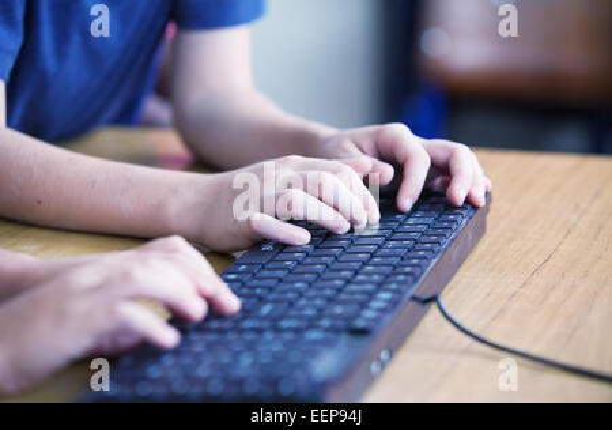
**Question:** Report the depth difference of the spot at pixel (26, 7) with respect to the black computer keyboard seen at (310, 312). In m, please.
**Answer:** 0.359

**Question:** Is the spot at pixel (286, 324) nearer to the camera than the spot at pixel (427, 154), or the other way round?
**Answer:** spot at pixel (286, 324)

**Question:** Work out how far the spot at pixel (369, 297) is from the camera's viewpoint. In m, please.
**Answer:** 0.864

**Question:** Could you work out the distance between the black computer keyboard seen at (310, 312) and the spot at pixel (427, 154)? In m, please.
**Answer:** 0.291

